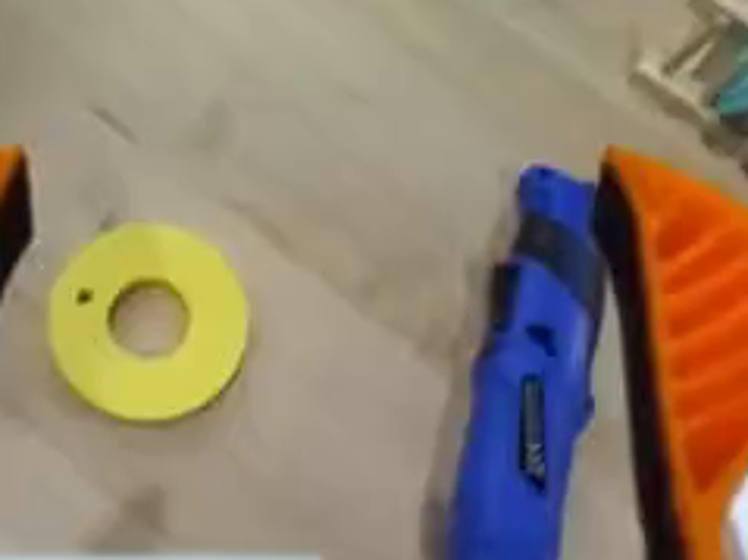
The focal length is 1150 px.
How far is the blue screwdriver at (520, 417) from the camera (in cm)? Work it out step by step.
Real size ≈ 5.0 cm
Edges: (469, 409), (583, 427)
Size in pixels = √((583 − 469)² + (427 − 409)²) = 115 px
Depth = focal length × real size / size in pixels = 1150 × 5.0 / 115 = 50.0 cm
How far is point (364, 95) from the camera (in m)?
0.59
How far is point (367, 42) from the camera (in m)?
0.61
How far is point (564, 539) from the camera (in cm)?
51.9
